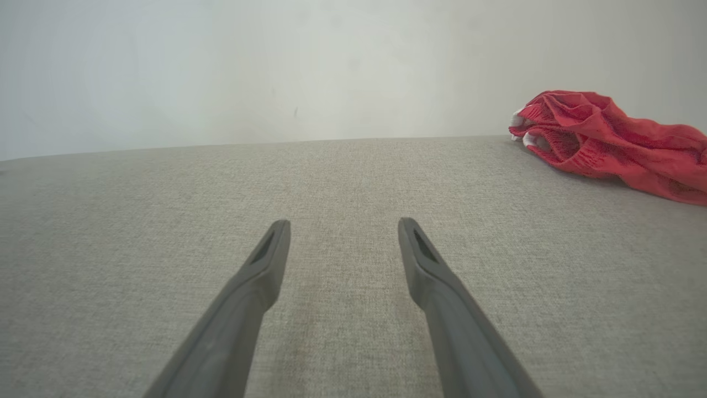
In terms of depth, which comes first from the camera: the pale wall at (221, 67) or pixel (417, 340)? pixel (417, 340)
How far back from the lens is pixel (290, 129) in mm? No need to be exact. approx. 510 millimetres
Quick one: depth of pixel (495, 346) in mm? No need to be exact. approx. 61 millimetres
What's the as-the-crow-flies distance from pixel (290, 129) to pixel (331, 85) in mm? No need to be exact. approx. 111 millimetres
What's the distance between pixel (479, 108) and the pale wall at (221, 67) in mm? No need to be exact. approx. 450 millimetres
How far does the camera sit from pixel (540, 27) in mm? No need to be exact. approx. 396 millimetres
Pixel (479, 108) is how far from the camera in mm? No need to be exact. approx. 465 millimetres
